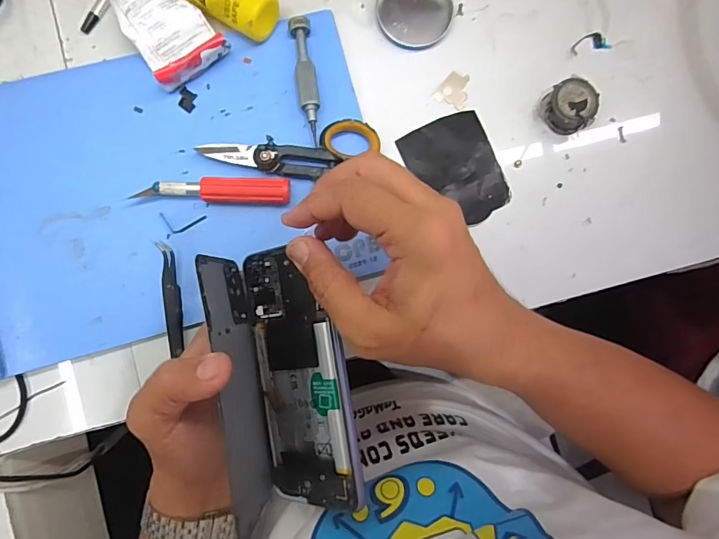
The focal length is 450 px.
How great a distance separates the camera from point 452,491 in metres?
0.303

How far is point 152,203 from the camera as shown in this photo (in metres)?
0.354

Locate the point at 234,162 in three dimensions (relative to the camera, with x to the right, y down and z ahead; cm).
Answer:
(-9.7, -8.3, 35.2)

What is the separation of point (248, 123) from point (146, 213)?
108 millimetres

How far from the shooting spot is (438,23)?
389mm

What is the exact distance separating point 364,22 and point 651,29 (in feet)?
0.843

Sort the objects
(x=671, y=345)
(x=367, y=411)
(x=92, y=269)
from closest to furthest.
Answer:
(x=92, y=269) < (x=367, y=411) < (x=671, y=345)

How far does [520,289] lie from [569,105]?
0.156 metres

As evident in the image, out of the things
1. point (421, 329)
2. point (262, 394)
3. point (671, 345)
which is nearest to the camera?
point (421, 329)

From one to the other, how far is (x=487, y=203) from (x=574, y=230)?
79mm

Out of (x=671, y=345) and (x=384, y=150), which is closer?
(x=384, y=150)

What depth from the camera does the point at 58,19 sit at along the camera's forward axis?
37.1 cm

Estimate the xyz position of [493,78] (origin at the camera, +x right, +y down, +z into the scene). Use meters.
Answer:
(0.116, -0.165, 0.390)

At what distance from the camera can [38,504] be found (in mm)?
367

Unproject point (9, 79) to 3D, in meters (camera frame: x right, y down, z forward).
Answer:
(-0.284, -0.155, 0.367)

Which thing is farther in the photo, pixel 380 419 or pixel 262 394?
pixel 380 419

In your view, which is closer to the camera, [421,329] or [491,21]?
[421,329]

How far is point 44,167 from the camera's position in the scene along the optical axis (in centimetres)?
35.1

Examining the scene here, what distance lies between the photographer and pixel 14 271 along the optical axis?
34.1cm

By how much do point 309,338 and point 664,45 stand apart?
1.344 feet

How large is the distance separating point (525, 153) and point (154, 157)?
1.003 feet

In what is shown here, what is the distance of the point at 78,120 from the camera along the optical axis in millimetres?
359

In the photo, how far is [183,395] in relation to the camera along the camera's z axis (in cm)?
22.8
